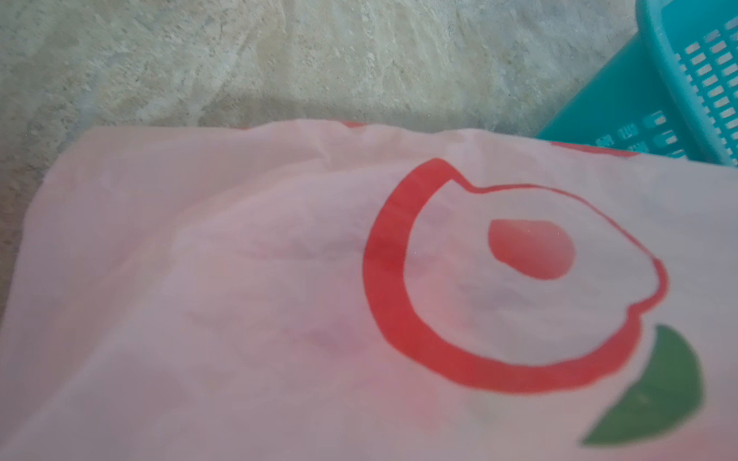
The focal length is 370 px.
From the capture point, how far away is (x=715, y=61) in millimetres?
329

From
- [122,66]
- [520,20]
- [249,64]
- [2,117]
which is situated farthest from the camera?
[520,20]

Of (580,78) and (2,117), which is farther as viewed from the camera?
(580,78)

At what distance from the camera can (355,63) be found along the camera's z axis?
0.702ft

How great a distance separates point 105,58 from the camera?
15.0cm

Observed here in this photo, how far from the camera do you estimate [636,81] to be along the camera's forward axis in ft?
0.593

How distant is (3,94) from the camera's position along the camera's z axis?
13.1 cm

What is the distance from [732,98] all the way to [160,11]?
447 mm

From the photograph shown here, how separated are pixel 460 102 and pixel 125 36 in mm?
190

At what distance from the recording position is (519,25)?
31.1 centimetres

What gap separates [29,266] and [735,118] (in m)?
0.499

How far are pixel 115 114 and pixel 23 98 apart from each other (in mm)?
28

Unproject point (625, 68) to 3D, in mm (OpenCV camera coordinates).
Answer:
(126, -74, 184)

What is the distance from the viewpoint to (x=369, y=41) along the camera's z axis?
8.82 inches

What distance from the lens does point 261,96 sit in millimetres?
180

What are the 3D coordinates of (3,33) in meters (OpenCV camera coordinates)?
(-0.136, -0.068, 0.136)

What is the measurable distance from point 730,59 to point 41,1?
0.478 metres

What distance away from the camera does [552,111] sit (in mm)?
302

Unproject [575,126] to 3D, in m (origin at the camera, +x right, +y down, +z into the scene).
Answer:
(0.122, -0.057, 0.220)

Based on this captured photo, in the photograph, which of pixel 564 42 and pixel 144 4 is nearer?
pixel 144 4

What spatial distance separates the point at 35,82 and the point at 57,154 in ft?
0.091

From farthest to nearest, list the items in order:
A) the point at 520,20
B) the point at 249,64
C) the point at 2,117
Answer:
the point at 520,20
the point at 249,64
the point at 2,117
